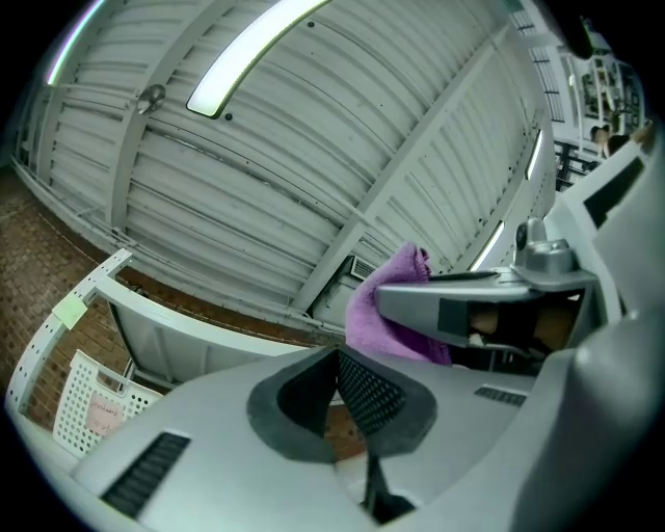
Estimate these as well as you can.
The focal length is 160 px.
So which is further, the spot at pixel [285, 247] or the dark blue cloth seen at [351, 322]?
Not in view

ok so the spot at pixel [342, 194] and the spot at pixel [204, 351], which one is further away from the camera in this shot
spot at pixel [342, 194]

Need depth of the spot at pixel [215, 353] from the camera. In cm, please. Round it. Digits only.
40

